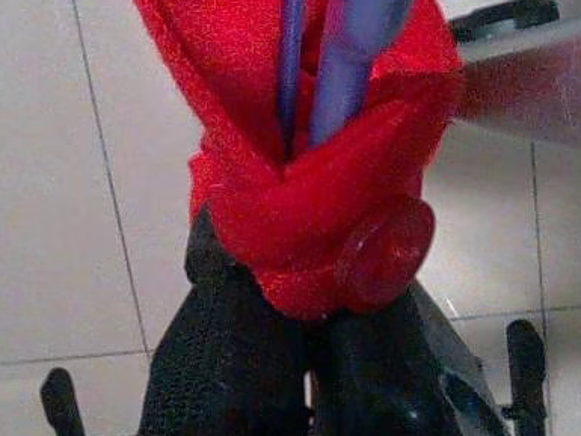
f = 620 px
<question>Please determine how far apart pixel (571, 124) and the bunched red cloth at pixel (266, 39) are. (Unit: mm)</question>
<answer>319 mm</answer>
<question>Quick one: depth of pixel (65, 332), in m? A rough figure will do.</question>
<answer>0.86 m</answer>
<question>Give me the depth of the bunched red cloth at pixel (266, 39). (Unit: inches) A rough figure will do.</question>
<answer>3 in</answer>
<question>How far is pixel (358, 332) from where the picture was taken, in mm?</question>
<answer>65 mm</answer>
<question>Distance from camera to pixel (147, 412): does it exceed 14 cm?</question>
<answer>No</answer>
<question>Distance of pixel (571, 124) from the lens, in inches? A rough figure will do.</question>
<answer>14 in</answer>
